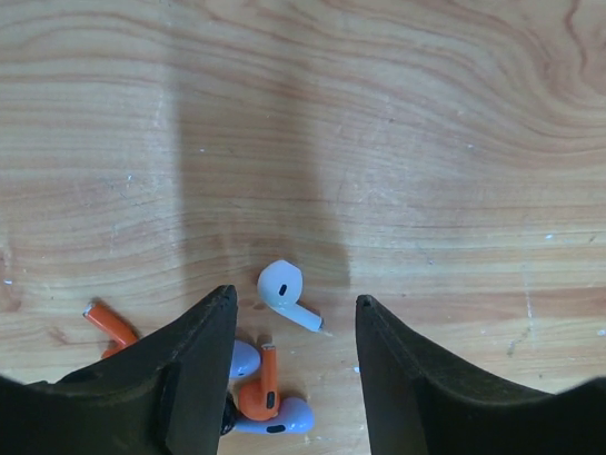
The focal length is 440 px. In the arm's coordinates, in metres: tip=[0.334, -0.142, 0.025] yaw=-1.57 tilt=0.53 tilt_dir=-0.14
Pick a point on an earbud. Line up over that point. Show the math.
Earbud: at (281, 278)
Where the gripper would land: (291, 291)
Gap right in the picture ≈ -0.003 m
Gap up in the picture ≈ 0.004 m
Picture right, in the arm's axes = (cos(yaw), sin(yaw)) = (cos(-1.57), sin(-1.57)) = (0.001, -1.000)
Picture up, in the arm's axes = (-sin(yaw), cos(yaw)) = (1.000, 0.001)
Move = gap right · picture right + gap up · picture up = -0.003 · (0.001, -1.000) + 0.004 · (1.000, 0.001) = (0.004, 0.003) m
Target = tip + move = (0.334, -0.142) + (0.004, 0.003) = (0.338, -0.139) m
Distance to move = √(0.004² + 0.003²) = 0.005 m
Lined up before the move (within 0.02 m)? 0.005 < 0.02, so yes
